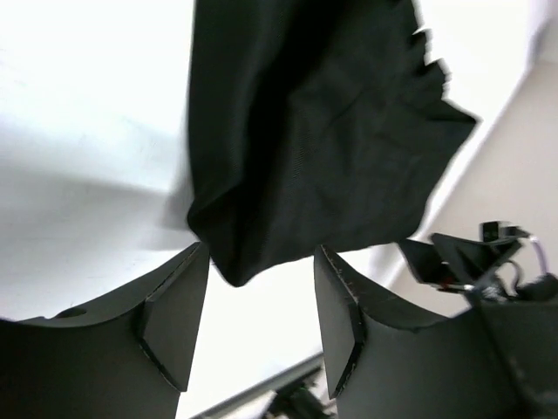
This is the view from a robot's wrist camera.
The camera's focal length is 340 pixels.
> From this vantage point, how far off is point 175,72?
6.2 inches
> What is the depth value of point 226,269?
9.1 inches
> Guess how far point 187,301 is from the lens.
4.6 inches
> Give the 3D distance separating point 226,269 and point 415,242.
16.4 inches
